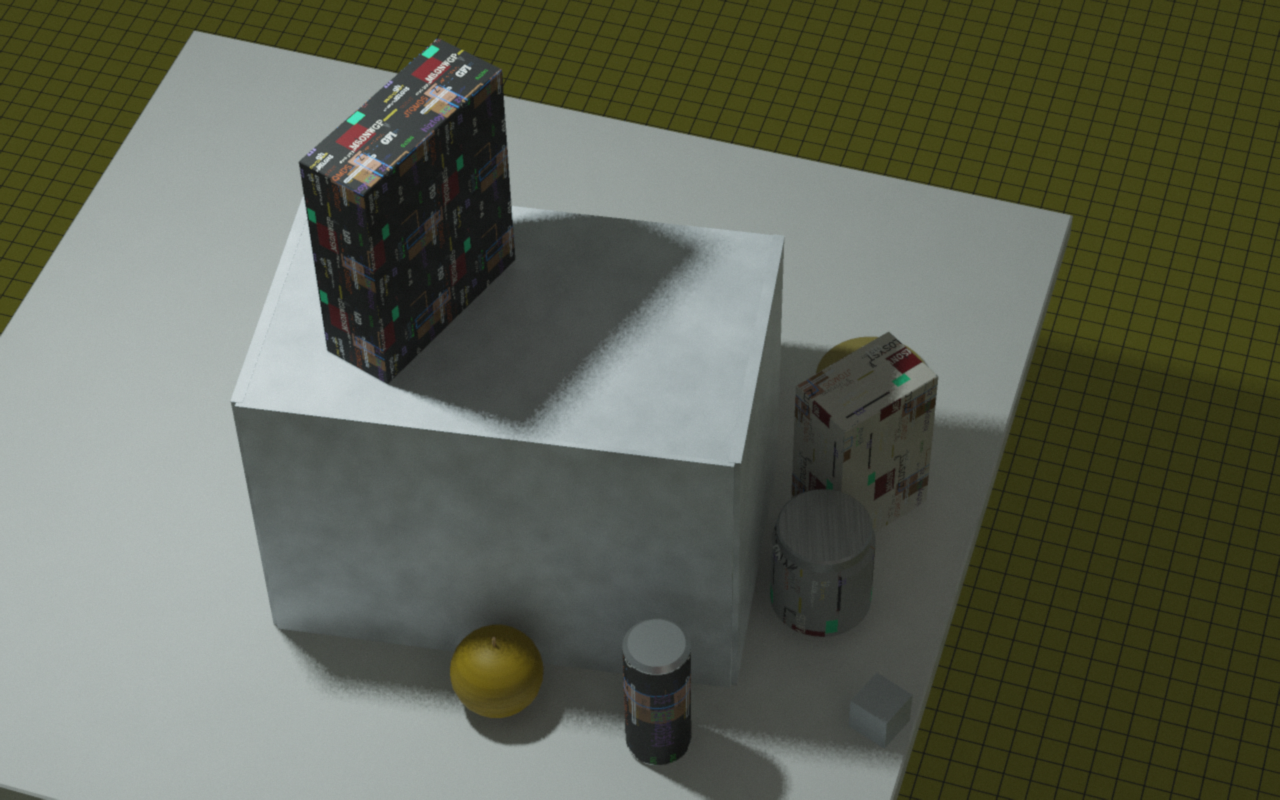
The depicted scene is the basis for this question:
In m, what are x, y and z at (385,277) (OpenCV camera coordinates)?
(-0.187, -0.090, 2.052)

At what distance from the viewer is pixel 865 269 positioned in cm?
259.3

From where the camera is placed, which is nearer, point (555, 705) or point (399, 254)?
point (399, 254)

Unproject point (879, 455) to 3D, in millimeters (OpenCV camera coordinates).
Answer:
(198, 46, 2308)

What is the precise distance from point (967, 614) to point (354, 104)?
90.7cm

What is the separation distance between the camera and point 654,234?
2229mm

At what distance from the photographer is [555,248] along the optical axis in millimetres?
2221

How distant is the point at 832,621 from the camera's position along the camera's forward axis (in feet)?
7.529

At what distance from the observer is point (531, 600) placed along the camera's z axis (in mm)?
2240

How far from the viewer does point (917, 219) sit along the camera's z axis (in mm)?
2634

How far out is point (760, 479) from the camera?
2.278 meters

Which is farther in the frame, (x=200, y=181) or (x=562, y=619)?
(x=200, y=181)

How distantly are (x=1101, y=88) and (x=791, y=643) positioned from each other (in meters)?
1.556

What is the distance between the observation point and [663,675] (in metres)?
2.139

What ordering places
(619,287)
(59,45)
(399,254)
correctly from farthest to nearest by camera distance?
(59,45) → (619,287) → (399,254)

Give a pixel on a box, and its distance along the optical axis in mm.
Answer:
(410,209), 2038 mm

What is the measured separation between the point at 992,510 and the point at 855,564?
0.973 metres

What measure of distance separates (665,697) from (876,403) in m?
0.305
